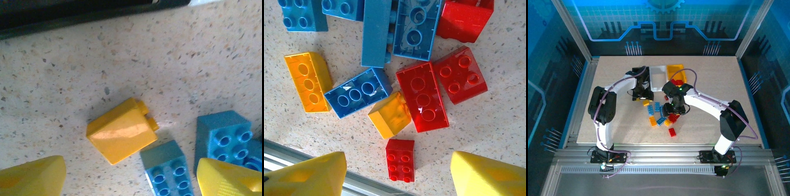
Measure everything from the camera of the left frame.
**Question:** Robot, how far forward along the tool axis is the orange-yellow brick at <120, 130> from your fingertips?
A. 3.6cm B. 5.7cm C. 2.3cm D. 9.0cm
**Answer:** C.

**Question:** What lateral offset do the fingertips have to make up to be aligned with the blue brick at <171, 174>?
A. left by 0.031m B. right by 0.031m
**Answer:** B.

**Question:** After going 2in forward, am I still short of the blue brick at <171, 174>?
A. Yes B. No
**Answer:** B.

